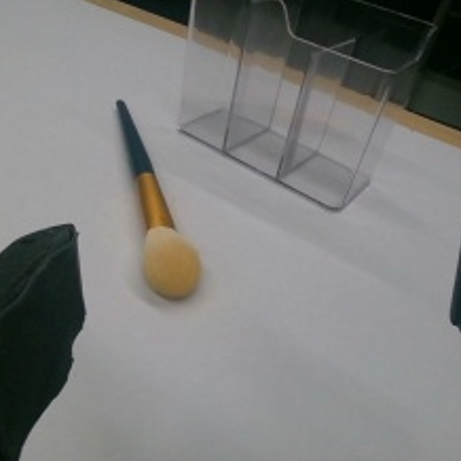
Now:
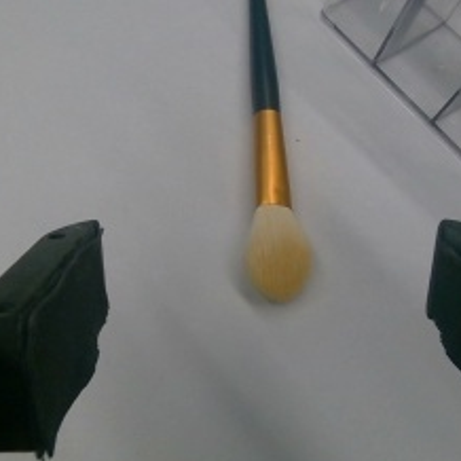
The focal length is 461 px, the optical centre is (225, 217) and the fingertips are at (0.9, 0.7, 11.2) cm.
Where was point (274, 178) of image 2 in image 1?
[158, 211]
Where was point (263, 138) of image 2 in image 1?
[145, 189]
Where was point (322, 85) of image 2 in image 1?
[187, 166]
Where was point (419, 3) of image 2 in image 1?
[239, 116]
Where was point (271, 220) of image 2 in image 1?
[162, 236]
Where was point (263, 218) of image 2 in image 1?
[155, 235]
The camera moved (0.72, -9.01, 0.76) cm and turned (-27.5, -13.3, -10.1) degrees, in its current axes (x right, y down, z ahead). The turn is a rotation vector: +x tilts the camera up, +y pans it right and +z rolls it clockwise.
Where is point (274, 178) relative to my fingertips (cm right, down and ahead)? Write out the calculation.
Match in image 1: (158, 211)
Lens distortion: small
Corrected for the turn = (158, 211) rotated by (27.5, 13.3, 10.1) degrees = (290, -33)
Parallax in y = -33 - 178 = -211 px
Pixels from centre = -33 - 217 = -250 px
Depth = (focal length × move down - pixels from centre × move ahead) / parallax = (461 × (-9.01) - (-250) × 0.76) / (-211) = (-4153.61 - (-190)) / (-211) = -3963.61 / (-211) = 18.8 cm
Right of the camera = (x - centre x) × depth / focal length = (274 - 225) × 18.8 / 461 = 2.0 cm
Down from the camera = (y - centre y) × depth / focal length = (178 - 217) × 18.8 / 461 = -1.6 cm
From the fingertips = (right, down, depth) - fingertips = (2.0, -1.6, 18.8) - (0.9, 0.7, 11.2) = (1.1, -2.3, 7.6) cm
Would the fingertips close on that exact spot? no
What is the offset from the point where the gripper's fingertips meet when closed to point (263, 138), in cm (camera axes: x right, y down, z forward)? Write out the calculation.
Match in image 1: (145, 189)
Lens distortion: small
Corrected for the turn = (145, 189) rotated by (27.5, 13.3, 10.1) degrees = (279, -64)
Parallax in y = -64 - 138 = -202 px
Pixels from centre = -64 - 217 = -281 px
Depth = (focal length × move down - pixels from centre × move ahead) / parallax = (461 × (-9.01) - (-281) × 0.76) / (-202) = (-4153.61 - (-213.56)) / (-202) = -3940.05 / (-202) = 19.5 cm
Right of the camera = (x - centre x) × depth / focal length = (263 - 225) × 19.5 / 461 = 1.6 cm
Down from the camera = (y - centre y) × depth / focal length = (138 - 217) × 19.5 / 461 = -3.3 cm
From the fingertips = (right, down, depth) - fingertips = (1.6, -3.3, 19.5) - (0.9, 0.7, 11.2) = (0.7, -4.0, 8.3) cm
Would the fingertips close on that exact spot? no
